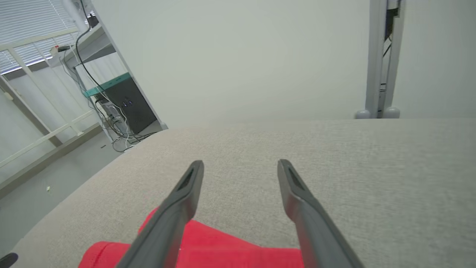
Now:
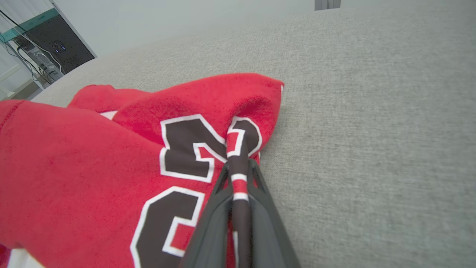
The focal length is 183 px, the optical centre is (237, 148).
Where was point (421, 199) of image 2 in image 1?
out of view
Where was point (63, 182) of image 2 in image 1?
out of view
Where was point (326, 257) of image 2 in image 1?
out of view
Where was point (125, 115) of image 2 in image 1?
out of view
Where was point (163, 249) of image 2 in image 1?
out of view
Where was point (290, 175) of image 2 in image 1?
out of view
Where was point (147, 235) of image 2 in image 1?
out of view
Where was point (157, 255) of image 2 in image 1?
out of view
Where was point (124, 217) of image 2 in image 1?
out of view
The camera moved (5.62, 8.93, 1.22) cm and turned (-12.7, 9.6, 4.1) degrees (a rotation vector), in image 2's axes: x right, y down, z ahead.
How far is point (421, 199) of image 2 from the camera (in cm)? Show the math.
In image 1: out of view, so can't triangulate
Depth by eye ≈ 7.8 cm
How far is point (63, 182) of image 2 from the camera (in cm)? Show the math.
In image 1: out of view, so can't triangulate
Depth by eye ≈ 11.1 cm
